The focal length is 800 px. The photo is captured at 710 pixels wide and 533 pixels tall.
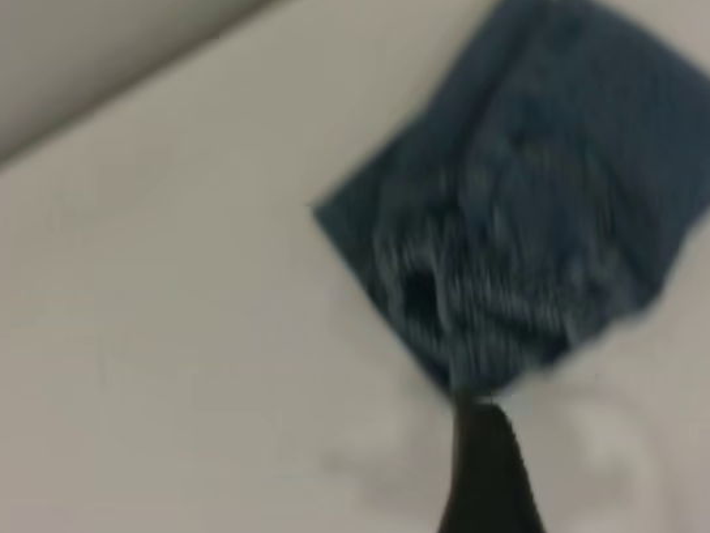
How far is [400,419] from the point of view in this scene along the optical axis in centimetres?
51.2

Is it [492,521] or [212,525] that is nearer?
[492,521]

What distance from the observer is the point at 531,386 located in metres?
0.498

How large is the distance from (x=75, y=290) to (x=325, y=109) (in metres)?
0.228

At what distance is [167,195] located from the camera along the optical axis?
0.594 metres

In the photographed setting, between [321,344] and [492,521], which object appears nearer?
[492,521]

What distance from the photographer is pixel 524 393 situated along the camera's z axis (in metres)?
0.498

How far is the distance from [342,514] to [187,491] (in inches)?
4.29

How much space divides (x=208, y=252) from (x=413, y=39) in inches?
8.24

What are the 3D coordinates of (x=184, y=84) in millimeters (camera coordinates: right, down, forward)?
(-130, -139, 613)

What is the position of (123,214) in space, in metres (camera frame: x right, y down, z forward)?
(-0.173, -0.039, 0.600)

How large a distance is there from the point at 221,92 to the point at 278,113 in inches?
2.03

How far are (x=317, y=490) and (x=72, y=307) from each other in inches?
9.00

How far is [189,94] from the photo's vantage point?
23.98 inches

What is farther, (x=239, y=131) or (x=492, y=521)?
(x=239, y=131)

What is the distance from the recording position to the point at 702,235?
19.18 inches

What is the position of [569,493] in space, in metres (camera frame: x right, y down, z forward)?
(0.129, 0.136, 0.482)

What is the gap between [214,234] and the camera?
576 millimetres

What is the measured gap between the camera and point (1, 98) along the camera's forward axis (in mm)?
615

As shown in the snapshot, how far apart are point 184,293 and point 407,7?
258 mm

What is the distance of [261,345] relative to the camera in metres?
0.548
